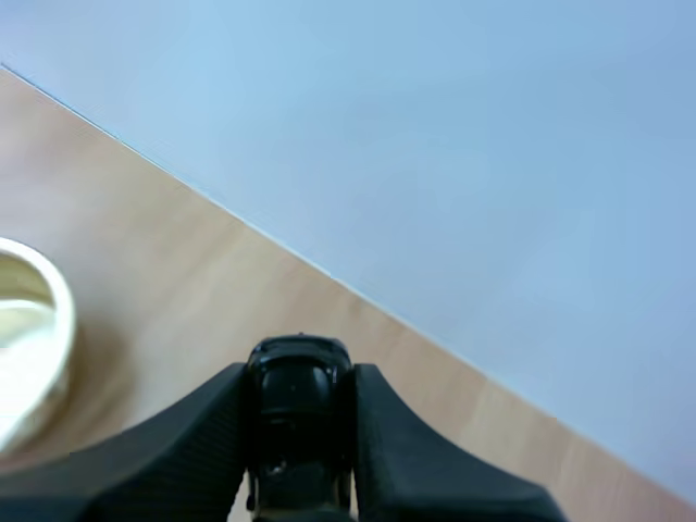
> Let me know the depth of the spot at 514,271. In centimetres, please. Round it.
About 26 centimetres
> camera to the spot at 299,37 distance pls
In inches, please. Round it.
About 9 inches
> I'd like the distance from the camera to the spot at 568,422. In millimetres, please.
About 342 millimetres
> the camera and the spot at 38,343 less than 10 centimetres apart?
No
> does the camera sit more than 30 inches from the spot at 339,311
No
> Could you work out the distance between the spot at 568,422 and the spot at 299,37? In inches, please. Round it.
About 14 inches
